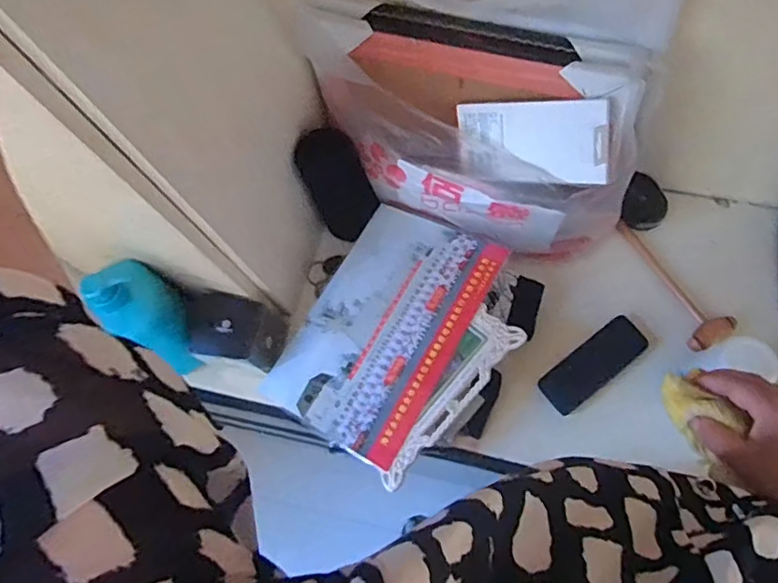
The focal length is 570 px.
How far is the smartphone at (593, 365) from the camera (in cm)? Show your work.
Opposite edges: (548, 401), (637, 327)
Real span across the view ≈ 15.0 cm
Span in the image = √((637 - 548)² + (401 - 327)²) = 116 px
Distance = focal length · real span / span in the image = 570 · 15.0 / 116 = 73.7 cm
